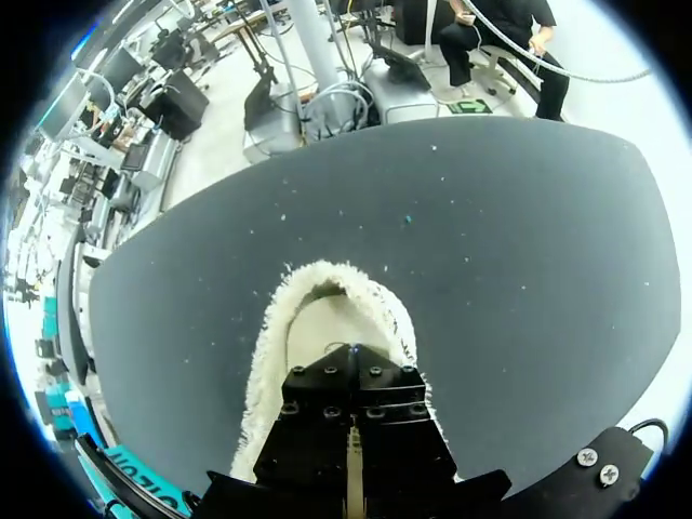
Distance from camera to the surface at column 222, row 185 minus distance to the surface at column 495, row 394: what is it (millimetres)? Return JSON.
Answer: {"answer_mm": 65}
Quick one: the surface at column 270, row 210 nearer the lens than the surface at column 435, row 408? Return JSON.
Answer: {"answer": false}
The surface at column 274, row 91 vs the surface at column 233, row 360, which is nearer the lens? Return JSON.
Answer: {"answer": "surface at column 233, row 360"}
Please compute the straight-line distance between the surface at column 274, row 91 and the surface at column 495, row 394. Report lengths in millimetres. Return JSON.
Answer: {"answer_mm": 1205}
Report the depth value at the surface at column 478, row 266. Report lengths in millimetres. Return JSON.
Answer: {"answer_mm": 131}
